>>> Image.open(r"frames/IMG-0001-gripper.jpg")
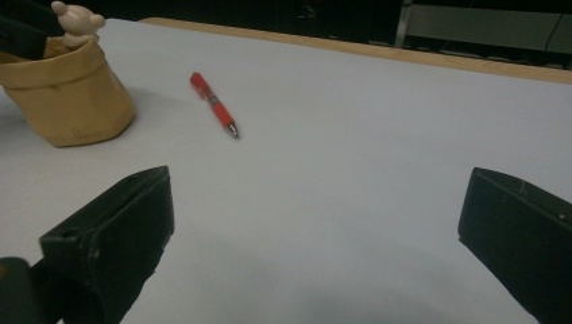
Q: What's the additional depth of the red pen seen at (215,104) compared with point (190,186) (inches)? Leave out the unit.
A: 2.9
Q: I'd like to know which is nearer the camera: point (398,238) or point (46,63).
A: point (398,238)
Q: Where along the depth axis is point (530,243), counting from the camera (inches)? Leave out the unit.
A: 2.7
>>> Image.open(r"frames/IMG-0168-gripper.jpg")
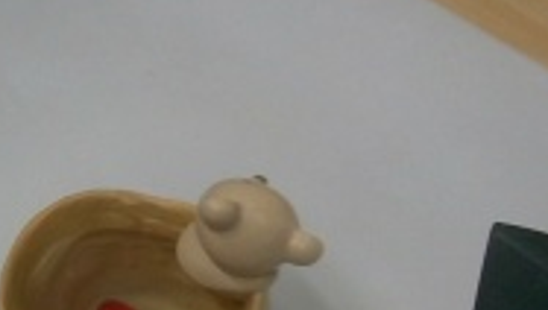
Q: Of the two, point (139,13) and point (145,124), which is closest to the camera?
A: point (145,124)
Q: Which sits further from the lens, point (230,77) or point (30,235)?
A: point (230,77)
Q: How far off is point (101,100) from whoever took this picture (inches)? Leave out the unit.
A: 13.3
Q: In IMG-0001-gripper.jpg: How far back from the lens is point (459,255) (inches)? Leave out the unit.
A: 6.6
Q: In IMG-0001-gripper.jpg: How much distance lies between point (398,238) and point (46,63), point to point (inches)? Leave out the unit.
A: 10.8
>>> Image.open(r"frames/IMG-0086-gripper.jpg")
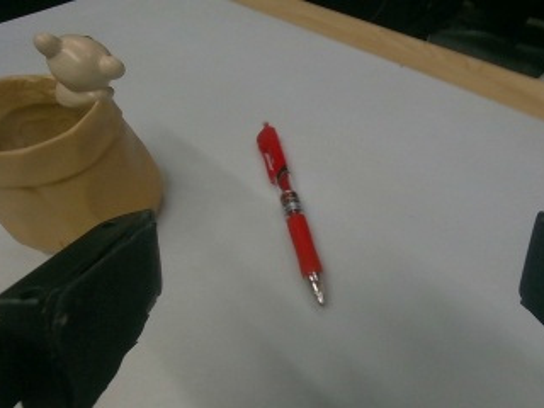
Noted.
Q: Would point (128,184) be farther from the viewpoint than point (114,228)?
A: yes
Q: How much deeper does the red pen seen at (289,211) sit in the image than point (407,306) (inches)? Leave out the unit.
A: 1.4
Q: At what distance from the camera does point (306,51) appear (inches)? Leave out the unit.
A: 14.3
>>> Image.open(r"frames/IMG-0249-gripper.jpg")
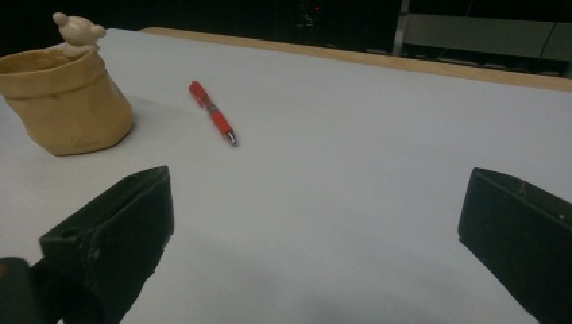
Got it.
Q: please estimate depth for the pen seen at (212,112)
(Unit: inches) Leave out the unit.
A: 11.6
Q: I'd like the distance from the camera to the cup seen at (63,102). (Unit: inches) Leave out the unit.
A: 9.1
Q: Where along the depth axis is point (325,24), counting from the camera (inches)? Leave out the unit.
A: 75.3
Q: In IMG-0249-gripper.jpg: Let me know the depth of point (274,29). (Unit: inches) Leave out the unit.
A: 60.5
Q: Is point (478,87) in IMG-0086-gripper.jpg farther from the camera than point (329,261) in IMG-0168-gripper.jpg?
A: yes
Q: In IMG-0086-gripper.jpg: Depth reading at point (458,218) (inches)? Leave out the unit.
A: 8.5
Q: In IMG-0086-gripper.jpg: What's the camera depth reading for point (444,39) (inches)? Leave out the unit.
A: 68.0
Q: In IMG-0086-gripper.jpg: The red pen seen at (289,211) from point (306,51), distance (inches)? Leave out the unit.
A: 8.4
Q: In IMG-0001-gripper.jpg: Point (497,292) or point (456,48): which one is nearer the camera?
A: point (497,292)
